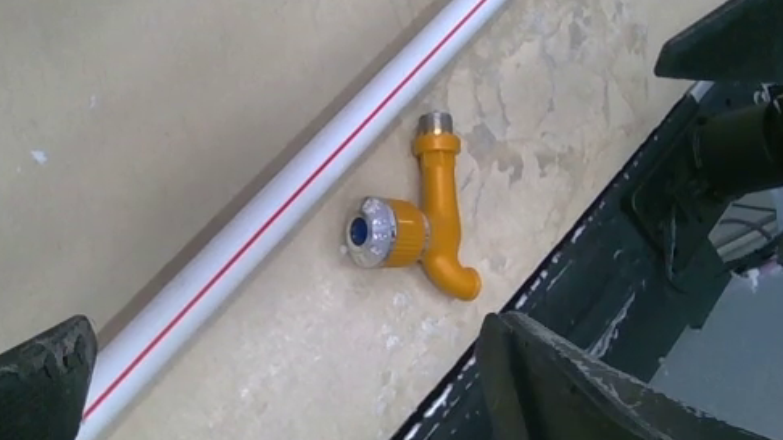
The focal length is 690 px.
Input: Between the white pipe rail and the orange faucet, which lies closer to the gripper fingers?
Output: the white pipe rail
